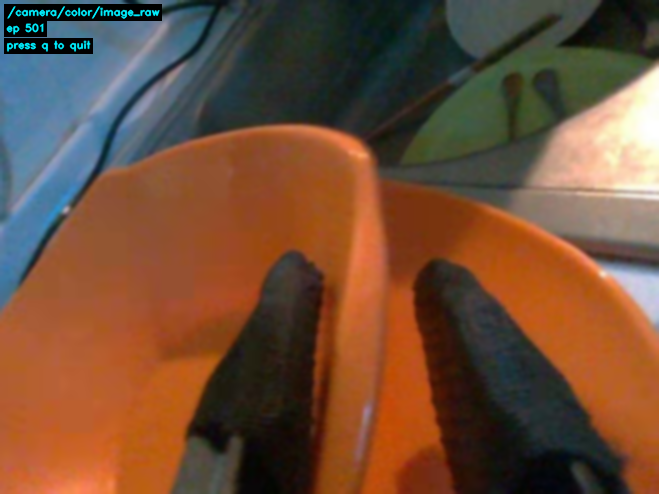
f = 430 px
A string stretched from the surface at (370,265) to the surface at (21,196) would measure 0.413 m.
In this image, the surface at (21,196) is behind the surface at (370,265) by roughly 0.299 m.
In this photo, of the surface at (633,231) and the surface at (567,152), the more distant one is the surface at (567,152).
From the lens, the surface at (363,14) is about 0.494 m away.
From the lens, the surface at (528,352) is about 0.066 m away.
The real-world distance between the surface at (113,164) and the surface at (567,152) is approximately 0.382 m.
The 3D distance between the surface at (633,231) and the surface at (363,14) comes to 0.450 m.
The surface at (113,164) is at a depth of 0.402 m.
